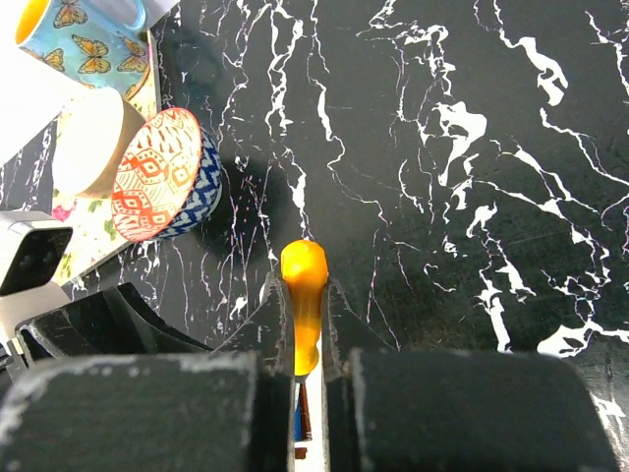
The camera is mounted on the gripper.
Query: What's the z-distance of pixel (386, 126) from the camera, in millimeters?
Result: 272 millimeters
Query: Measure how much further back pixel (176, 336) is relative to the orange screwdriver @ (303, 279). Use millimeters.
Result: 129 millimeters
Query: Does the camera see pixel (184, 236) from a shorter distance than pixel (126, 293)? Reply YES or NO.
Result: NO
Query: Pixel (479, 50) — depth, in millimeters?
Result: 248 millimeters
Query: Could you estimate how much farther pixel (91, 250) is from the camera than pixel (529, 140), in millimeters?
Result: 227 millimeters
